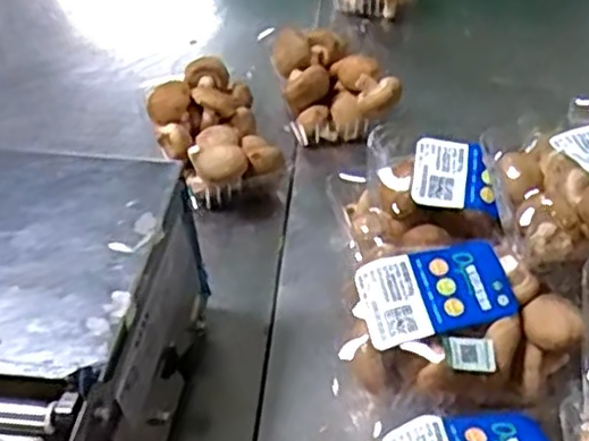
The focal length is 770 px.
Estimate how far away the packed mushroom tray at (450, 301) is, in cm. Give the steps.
Opposite edges: (354, 324), (584, 324)
Real size ≈ 15.2 cm
Size in pixels = 584 − 354 = 230 px
Depth = focal length × real size ÷ size in pixels = 770 × 15.2 ÷ 230 = 50.9 cm
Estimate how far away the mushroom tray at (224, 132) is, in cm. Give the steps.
Opposite edges: (187, 63), (251, 186)
Real size ≈ 13.7 cm
Size in pixels = √((251 − 187)² + (186 − 63)²) = 139 px
Depth = focal length × real size ÷ size in pixels = 770 × 13.7 ÷ 139 = 75.9 cm
